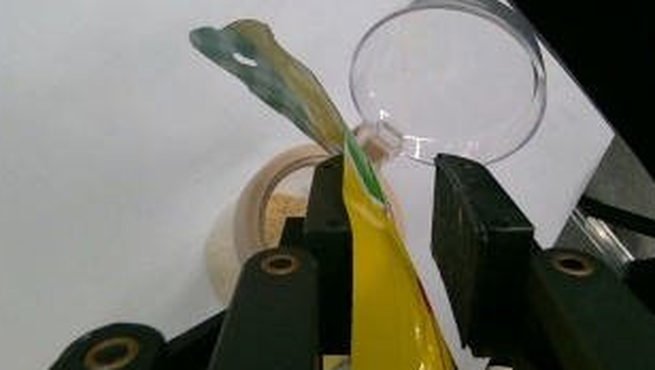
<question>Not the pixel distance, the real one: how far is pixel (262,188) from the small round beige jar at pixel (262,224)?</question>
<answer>1.6 centimetres</answer>
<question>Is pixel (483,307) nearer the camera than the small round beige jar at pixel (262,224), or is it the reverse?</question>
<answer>Pixel (483,307)</answer>
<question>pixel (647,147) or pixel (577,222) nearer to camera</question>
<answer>Pixel (647,147)</answer>
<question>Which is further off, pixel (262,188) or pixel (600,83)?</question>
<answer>Pixel (600,83)</answer>
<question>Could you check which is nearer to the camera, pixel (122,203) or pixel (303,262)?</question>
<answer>Pixel (303,262)</answer>
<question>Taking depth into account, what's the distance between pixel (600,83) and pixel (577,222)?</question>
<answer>45.7 centimetres</answer>
